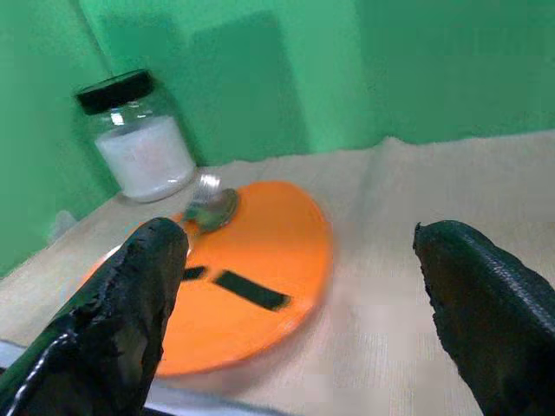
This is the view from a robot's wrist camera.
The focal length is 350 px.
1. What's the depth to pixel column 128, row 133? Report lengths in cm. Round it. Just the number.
45
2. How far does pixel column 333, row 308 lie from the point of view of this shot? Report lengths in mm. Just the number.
246
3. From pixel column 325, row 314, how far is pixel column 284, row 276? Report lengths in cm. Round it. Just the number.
5
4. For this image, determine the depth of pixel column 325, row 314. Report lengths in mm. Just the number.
244
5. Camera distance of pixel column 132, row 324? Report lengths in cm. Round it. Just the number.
7
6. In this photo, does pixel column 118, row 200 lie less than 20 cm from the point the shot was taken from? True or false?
false
